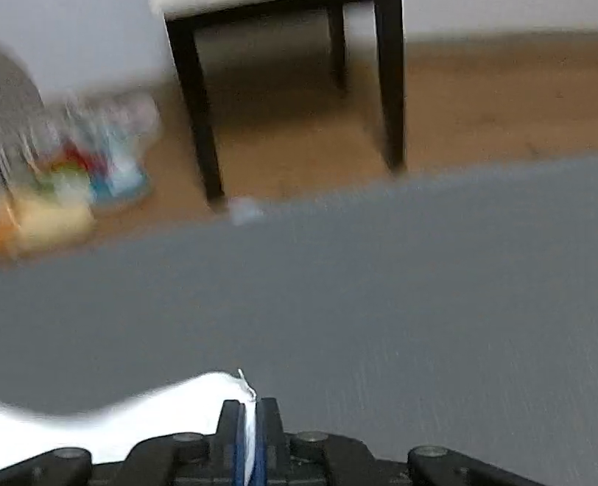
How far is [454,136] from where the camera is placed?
1159 millimetres

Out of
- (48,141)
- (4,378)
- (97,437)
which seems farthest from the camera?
(48,141)

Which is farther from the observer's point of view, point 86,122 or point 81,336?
point 86,122

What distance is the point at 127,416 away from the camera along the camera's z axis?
19.0 centimetres

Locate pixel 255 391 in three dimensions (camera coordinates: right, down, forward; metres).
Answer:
(-0.016, 0.056, 0.203)

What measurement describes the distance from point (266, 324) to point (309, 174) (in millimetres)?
879

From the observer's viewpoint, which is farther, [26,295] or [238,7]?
[238,7]

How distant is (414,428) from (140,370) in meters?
0.110

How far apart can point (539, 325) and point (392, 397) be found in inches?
2.82

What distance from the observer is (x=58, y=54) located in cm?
124.6

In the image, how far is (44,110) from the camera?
1.324m

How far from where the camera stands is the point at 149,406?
19.3 centimetres

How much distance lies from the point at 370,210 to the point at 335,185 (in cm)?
79.8

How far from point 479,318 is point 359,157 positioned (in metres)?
0.929

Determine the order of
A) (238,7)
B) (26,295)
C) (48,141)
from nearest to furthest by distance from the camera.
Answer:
(26,295), (238,7), (48,141)

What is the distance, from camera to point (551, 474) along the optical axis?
16.7 centimetres

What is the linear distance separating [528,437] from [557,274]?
0.083 metres

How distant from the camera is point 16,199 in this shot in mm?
1009

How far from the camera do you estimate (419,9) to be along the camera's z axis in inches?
52.38

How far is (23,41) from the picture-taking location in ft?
3.924

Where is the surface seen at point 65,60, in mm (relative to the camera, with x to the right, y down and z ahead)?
(-585, -478, 1263)

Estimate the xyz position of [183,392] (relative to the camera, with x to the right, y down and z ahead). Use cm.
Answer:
(-4.3, 5.6, 19.7)

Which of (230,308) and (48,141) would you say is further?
(48,141)
